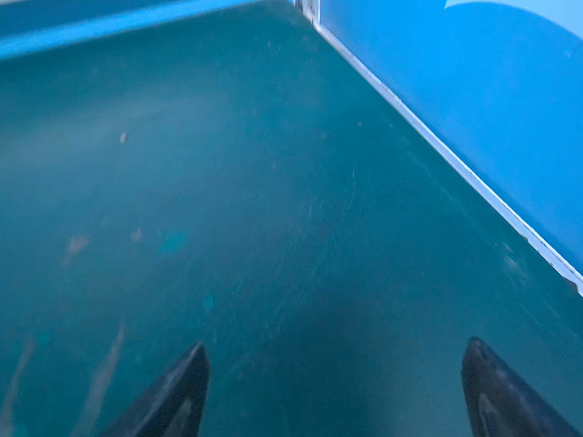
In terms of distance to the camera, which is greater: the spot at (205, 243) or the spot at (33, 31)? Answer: spot at (33, 31)
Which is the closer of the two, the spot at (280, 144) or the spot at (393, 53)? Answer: spot at (280, 144)
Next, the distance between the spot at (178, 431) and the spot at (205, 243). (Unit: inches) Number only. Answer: 5.8
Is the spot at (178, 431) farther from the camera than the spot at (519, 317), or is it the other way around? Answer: spot at (519, 317)
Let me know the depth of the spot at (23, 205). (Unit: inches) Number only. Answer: 10.0
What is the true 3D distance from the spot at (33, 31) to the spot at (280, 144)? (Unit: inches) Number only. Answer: 13.6
